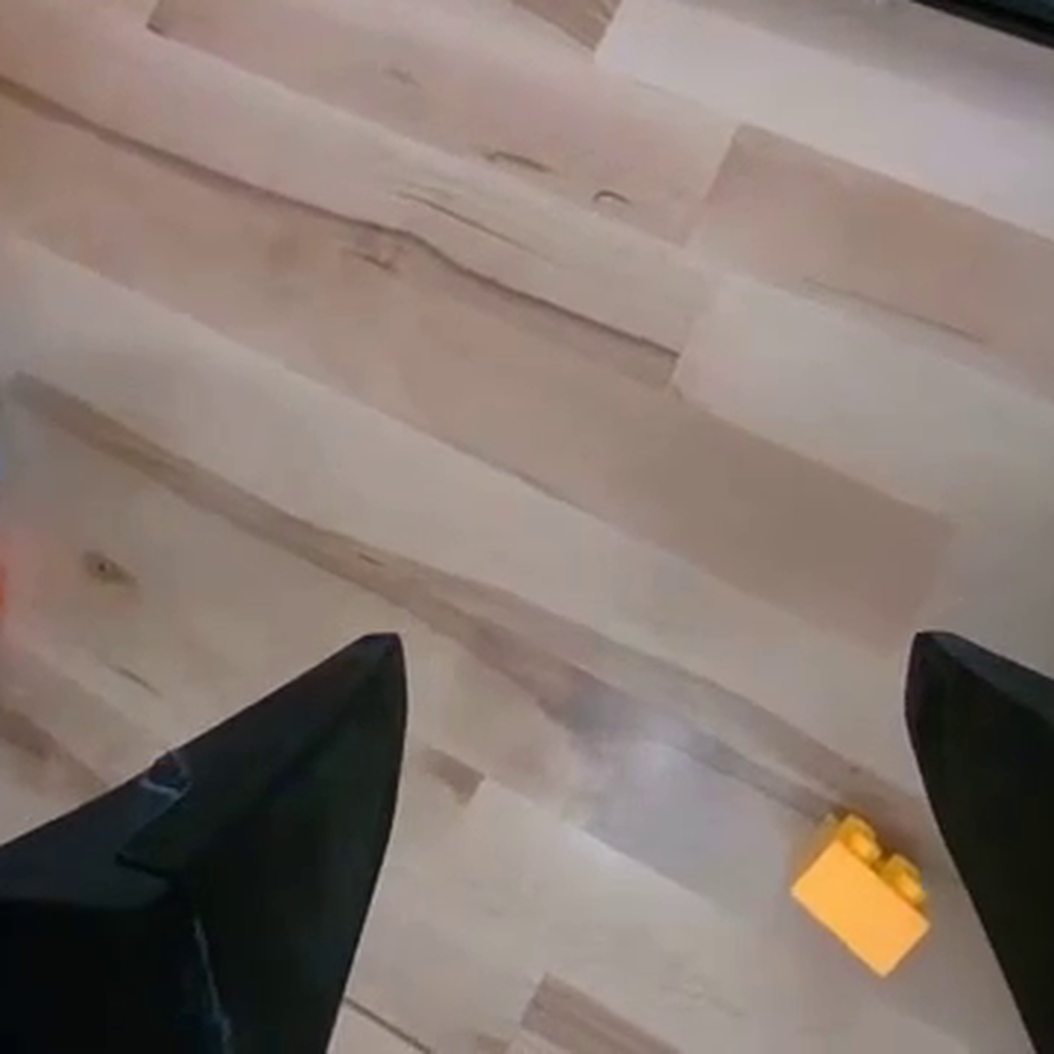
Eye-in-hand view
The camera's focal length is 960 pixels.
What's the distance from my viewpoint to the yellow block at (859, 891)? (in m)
0.246 m.
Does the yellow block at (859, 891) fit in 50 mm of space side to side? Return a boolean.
True
